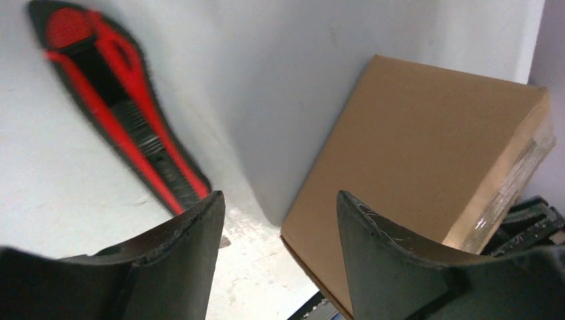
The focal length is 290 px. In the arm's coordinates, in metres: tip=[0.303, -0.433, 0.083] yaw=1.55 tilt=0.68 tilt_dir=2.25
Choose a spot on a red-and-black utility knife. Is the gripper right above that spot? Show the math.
Red-and-black utility knife: pixel (92, 51)
Where the gripper would land: (228, 148)
Error right in the image ≈ -0.065 m
Error up in the image ≈ 0.070 m
Image right, in the arm's axes = (cos(yaw), sin(yaw)) = (cos(1.55), sin(1.55)) = (0.021, 1.000)
Image up, in the arm's axes = (-sin(yaw), cos(yaw)) = (-1.000, 0.021)
Move = error right × image right + error up × image up = -0.065 × (0.021, 1.000) + 0.070 × (-1.000, 0.021) = (-0.071, -0.064) m
Goal = tip + move = (0.303, -0.433) + (-0.071, -0.064) = (0.232, -0.497) m
Distance to move = √((-0.071)² + (-0.064)²) = 0.096 m
Lined up (within 0.02 m)? 0.096 ≥ 0.02, so no
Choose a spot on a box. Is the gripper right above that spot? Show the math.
Box: pixel (440, 143)
Where the gripper would land: (228, 148)
Error right in the image ≈ 0.108 m
Error up in the image ≈ 0.011 m
Image right, in the arm's axes = (cos(yaw), sin(yaw)) = (cos(1.55), sin(1.55)) = (0.021, 1.000)
Image up, in the arm's axes = (-sin(yaw), cos(yaw)) = (-1.000, 0.021)
Move = error right × image right + error up × image up = 0.108 × (0.021, 1.000) + 0.011 × (-1.000, 0.021) = (-0.009, 0.108) m
Goal = tip + move = (0.303, -0.433) + (-0.009, 0.108) = (0.294, -0.325) m
Distance to move = √((-0.009)² + 0.108²) = 0.108 m
Lined up (within 0.02 m)? 0.108 ≥ 0.02, so no
